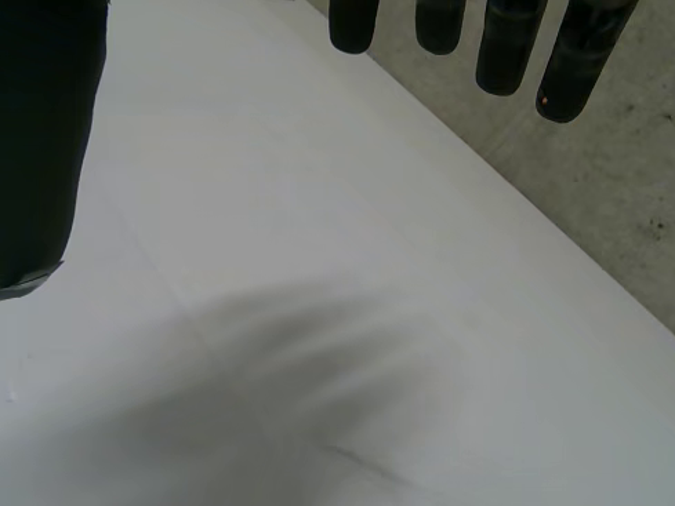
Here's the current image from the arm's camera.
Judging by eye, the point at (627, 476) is 33 cm from the camera.
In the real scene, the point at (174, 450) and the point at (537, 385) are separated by 25 cm, point to point.
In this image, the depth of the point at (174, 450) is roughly 19 cm.
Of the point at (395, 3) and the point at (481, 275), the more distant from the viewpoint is the point at (395, 3).
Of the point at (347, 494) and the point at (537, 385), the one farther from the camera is the point at (537, 385).
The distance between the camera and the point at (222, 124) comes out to 39 cm.
